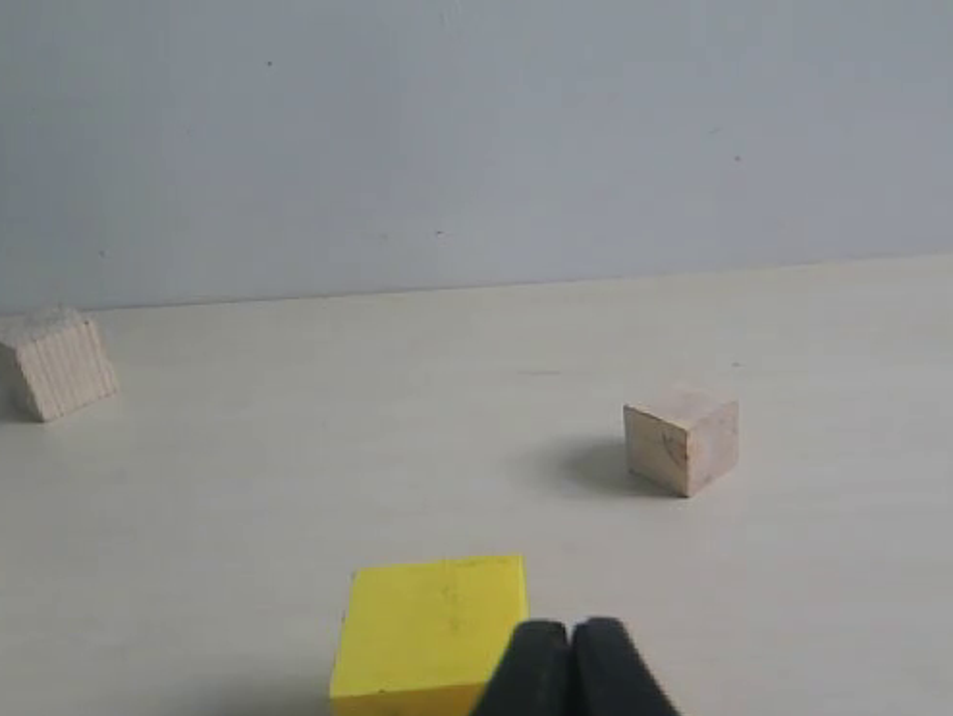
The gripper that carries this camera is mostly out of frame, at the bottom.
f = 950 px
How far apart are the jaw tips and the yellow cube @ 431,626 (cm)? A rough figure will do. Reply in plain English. That's about 20 centimeters.
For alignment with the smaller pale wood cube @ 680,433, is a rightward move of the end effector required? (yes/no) yes
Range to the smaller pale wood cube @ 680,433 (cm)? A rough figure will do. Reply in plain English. It's 44 centimeters away.
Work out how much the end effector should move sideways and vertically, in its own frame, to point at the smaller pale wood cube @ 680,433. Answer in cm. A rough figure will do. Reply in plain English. Move 6 centimeters right and 8 centimeters down.
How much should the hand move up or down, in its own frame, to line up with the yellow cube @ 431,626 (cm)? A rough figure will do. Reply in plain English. Move the gripper 10 centimeters down.
